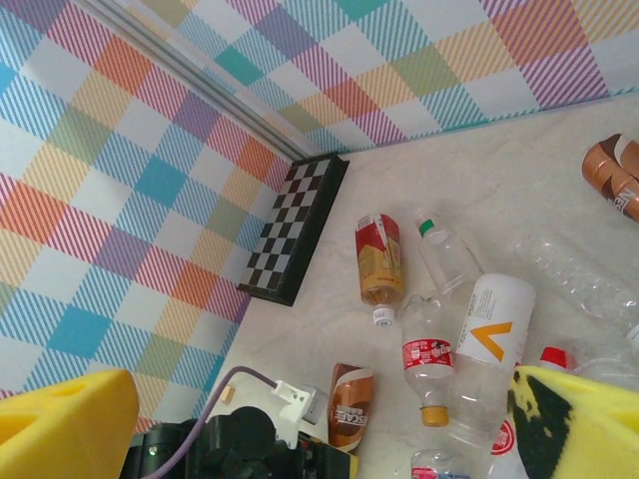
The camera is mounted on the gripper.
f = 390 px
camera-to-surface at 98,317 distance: 31.0 inches.
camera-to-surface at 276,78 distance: 31.5 inches.
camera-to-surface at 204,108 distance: 35.9 inches.
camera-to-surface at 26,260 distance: 28.1 inches.
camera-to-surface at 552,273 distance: 18.1 inches.
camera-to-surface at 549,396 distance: 3.0 inches.
